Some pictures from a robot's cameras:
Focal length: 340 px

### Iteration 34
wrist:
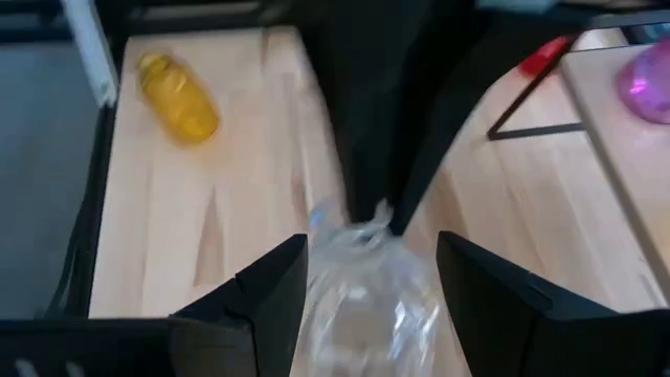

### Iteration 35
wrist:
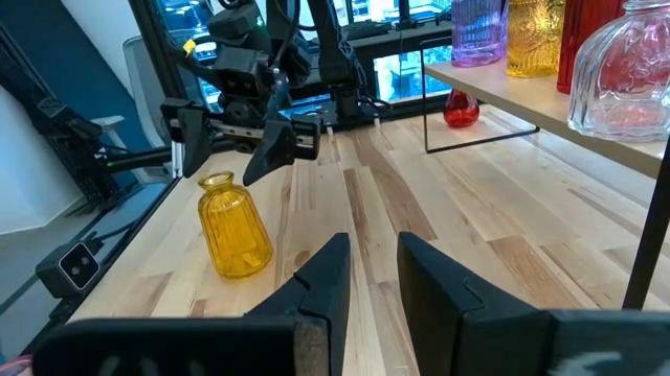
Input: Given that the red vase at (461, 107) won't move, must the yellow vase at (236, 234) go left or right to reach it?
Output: right
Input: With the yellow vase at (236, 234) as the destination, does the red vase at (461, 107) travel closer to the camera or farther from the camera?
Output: closer
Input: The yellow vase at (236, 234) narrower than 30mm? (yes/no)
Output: No.
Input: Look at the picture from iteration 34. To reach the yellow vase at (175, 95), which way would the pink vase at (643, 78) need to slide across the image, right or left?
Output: left
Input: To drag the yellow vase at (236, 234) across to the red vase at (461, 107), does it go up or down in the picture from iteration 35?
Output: up
